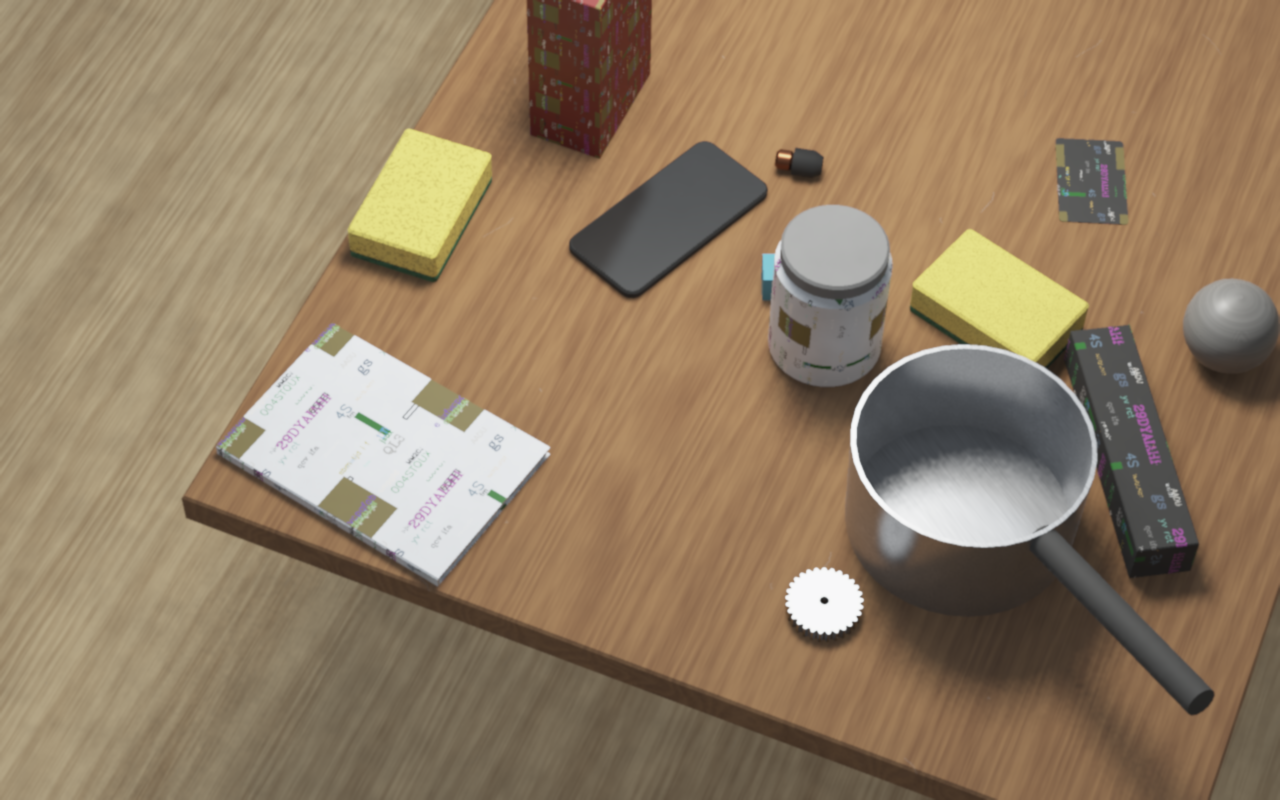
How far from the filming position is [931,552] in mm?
1853

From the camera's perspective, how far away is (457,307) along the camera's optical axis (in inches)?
81.34

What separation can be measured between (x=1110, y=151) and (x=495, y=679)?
87.6 cm

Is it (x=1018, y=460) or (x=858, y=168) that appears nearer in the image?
(x=1018, y=460)

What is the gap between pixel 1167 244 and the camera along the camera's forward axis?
2111 mm

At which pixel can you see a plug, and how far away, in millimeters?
(800, 162), 2129 millimeters

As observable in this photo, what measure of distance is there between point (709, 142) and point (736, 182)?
0.151 feet

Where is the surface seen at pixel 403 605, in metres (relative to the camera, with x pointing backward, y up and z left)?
(-2.738, -0.207, 0.238)

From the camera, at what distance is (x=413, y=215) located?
2.076 meters

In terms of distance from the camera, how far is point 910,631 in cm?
190.5

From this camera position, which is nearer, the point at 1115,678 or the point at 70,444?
the point at 1115,678

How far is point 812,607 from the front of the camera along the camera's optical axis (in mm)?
1902

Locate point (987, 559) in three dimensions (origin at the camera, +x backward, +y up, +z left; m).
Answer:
(-1.848, -0.108, -0.236)

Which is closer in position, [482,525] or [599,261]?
[482,525]

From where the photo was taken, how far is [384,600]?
2.741m

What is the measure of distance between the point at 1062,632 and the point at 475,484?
1.411 ft

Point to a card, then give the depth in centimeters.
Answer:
[1091, 181], 214.6 centimeters

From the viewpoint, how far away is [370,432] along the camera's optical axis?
1.986 metres

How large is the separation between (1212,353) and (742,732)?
816mm
